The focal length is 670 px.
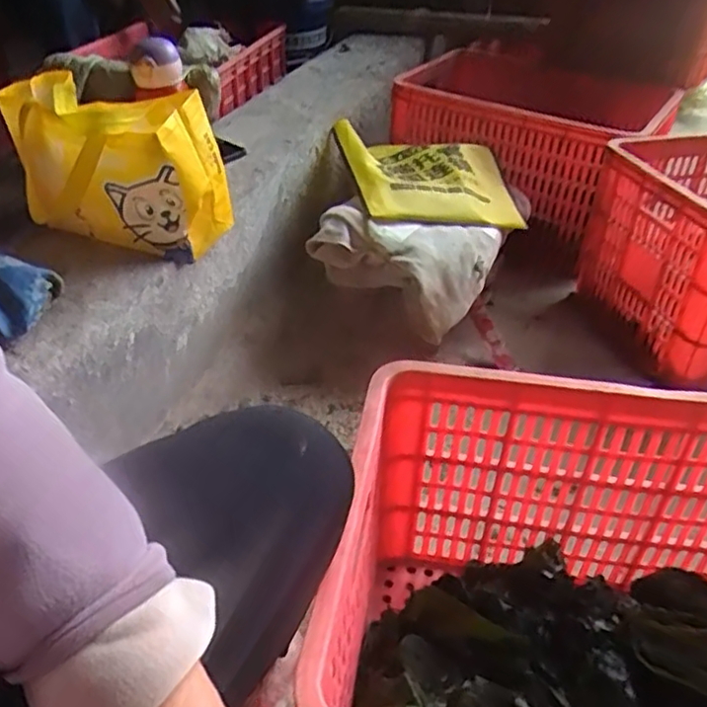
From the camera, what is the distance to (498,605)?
27.82 inches

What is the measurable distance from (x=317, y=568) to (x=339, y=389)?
0.615m

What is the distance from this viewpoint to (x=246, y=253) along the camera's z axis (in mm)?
1059

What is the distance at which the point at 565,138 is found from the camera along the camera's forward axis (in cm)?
128.4

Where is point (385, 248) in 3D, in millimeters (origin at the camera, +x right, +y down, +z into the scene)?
(50, -163, 1047)

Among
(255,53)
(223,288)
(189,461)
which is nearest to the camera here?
(189,461)

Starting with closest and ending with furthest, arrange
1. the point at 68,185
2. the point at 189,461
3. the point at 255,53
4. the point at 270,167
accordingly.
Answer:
the point at 189,461, the point at 68,185, the point at 270,167, the point at 255,53

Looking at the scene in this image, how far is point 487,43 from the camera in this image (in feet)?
5.532

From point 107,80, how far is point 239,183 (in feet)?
1.346

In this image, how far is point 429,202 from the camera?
3.831 ft

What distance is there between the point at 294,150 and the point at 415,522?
708 millimetres

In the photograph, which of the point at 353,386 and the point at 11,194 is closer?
the point at 353,386

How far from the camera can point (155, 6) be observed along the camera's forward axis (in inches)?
60.07

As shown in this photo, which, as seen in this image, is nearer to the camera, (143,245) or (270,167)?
(143,245)

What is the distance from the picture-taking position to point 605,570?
0.756m

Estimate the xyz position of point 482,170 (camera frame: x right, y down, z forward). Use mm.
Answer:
(233, -331, 1225)

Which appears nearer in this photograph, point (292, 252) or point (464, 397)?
point (464, 397)

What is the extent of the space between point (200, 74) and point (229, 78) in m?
0.116

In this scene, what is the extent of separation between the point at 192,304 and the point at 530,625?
1.944ft

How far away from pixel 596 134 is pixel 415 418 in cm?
83.8

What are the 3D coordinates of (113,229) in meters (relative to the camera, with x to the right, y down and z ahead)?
(-0.313, -0.161, 0.874)

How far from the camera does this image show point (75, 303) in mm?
785

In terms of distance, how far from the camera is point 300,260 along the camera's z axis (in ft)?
3.739
